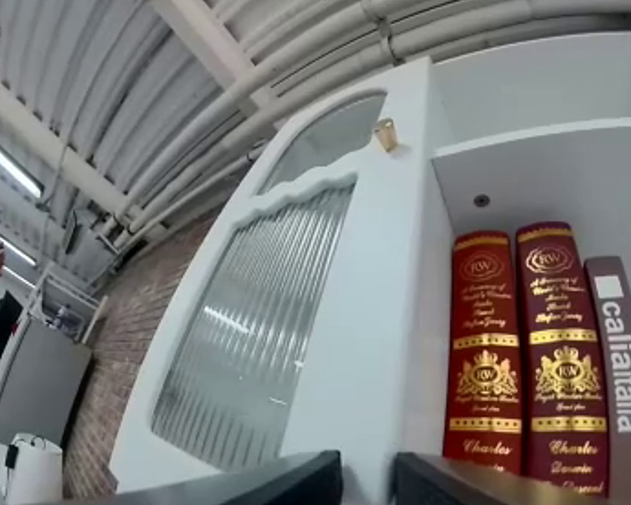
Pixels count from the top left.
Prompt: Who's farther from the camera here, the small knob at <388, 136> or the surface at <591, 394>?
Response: The small knob at <388, 136>.

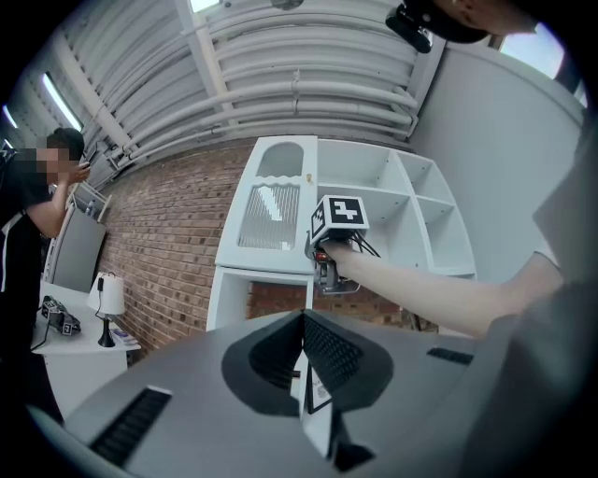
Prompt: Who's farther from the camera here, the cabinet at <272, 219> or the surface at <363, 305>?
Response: The surface at <363, 305>.

